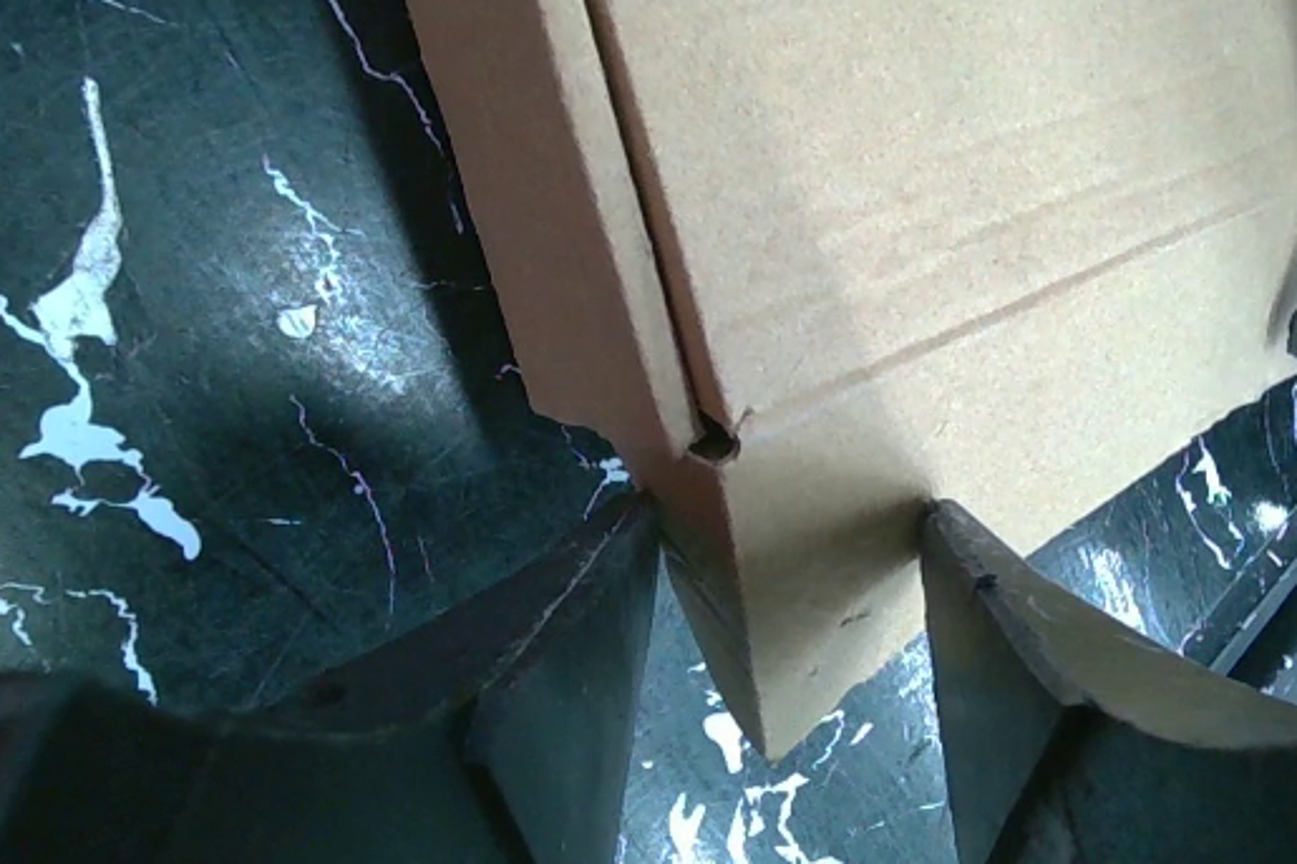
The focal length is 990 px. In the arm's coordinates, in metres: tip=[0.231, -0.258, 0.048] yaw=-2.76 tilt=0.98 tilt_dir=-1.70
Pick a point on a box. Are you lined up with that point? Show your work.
Box: at (945, 84)
Spot straight below the gripper: (784, 521)
Offset right in the picture ≈ 0.013 m
Offset up in the picture ≈ 0.064 m
Picture right, in the arm's axes = (cos(yaw), sin(yaw)) = (cos(-2.76), sin(-2.76)) = (-0.928, -0.372)
Picture up, in the arm's axes = (-sin(yaw), cos(yaw)) = (0.372, -0.928)
Move = offset right * picture right + offset up * picture up = 0.013 * (-0.928, -0.372) + 0.064 * (0.372, -0.928) = (0.012, -0.064) m
Target = tip + move = (0.231, -0.258) + (0.012, -0.064) = (0.243, -0.322) m
Length of the move = sqrt(0.012^2 + (-0.064)^2) = 0.065 m
Lined up (within 0.02 m)? 0.065 >= 0.02, so no
